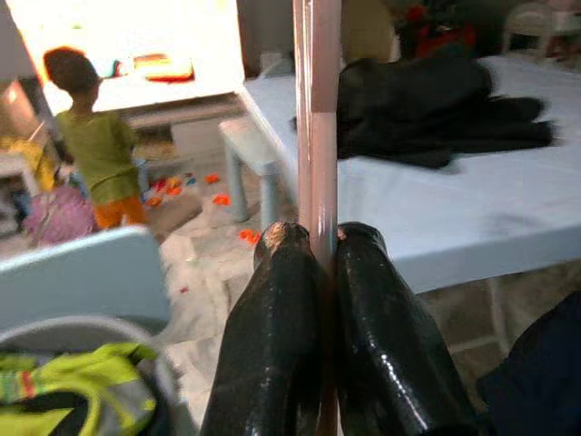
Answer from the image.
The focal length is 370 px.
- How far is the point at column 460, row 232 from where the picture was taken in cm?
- Relative to the camera, the point at column 460, row 232 sits at a depth of 30.8 centimeters.
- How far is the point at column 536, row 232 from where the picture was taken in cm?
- Relative to the camera, the point at column 536, row 232 sits at a depth of 30.9 centimeters.
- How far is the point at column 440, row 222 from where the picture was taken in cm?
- Relative to the camera, the point at column 440, row 222 sits at a depth of 32.4 centimeters.
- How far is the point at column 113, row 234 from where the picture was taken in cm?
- Relative to the camera, the point at column 113, row 234 sits at a depth of 52.8 centimeters.
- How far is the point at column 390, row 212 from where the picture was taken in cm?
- Relative to the camera, the point at column 390, row 212 sits at a depth of 33.9 centimeters.
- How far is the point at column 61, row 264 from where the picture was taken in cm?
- Relative to the camera, the point at column 61, row 264 sits at a depth of 50.3 centimeters.
